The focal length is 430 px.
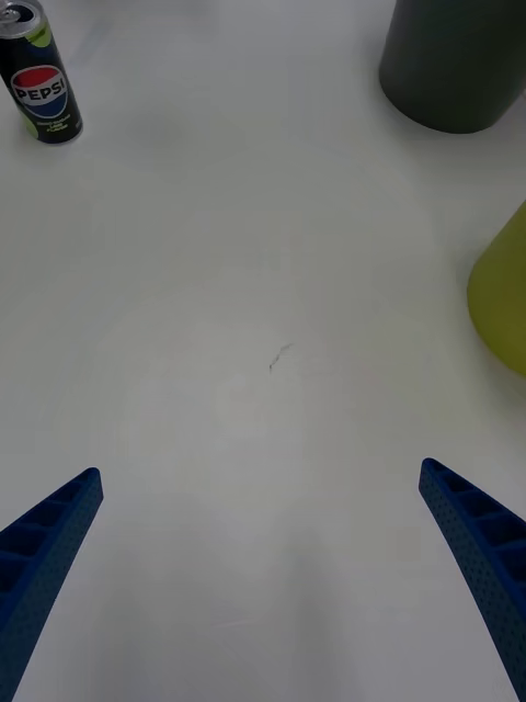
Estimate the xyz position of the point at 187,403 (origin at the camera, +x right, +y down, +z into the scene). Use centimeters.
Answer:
(-5.4, 3.8, 33.4)

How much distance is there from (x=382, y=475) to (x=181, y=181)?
320mm

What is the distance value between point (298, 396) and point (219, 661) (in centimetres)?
18.7

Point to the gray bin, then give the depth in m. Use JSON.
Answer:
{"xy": [454, 60], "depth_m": 0.409}

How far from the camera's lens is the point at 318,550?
30.4 centimetres

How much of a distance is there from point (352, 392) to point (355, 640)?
174 mm

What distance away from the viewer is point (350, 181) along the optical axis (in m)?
0.44

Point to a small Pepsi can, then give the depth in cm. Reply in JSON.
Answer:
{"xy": [42, 72], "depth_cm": 35.1}

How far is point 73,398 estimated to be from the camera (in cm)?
32.4

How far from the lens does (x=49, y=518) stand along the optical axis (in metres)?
0.13

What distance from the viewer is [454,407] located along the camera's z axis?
0.36 m

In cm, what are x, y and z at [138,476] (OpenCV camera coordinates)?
(-8.6, 8.8, 30.8)

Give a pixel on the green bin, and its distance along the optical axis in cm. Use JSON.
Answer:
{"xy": [503, 291], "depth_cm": 34.3}

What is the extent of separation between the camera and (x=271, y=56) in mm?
493

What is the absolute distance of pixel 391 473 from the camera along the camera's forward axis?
1.085 feet

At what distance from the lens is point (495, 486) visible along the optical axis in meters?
0.34

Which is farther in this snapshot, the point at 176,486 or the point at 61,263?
the point at 61,263

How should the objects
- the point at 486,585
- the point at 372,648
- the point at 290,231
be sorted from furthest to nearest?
the point at 290,231 > the point at 372,648 > the point at 486,585

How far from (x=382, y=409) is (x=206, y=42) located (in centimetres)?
45.8

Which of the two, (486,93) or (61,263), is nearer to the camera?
(61,263)
